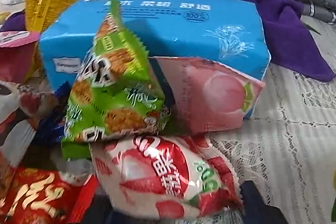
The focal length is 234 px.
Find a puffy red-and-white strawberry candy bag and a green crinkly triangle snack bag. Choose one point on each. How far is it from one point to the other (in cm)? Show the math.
Puffy red-and-white strawberry candy bag: at (165, 178), depth ≈ 9.8 cm
Green crinkly triangle snack bag: at (111, 83), depth ≈ 9.4 cm
Offset in the image plane ≈ 4.6 cm
Depth offset = 9.8 - 9.4 = 0.4 cm
Distance = √(offset in the image plane² + depth offset²) = √(4.6² + 0.4²) = 4.6 cm
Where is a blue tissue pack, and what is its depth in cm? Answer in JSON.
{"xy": [157, 37], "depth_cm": 12.8}
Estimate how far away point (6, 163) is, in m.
0.092
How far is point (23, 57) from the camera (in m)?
0.136
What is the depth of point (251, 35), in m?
0.131
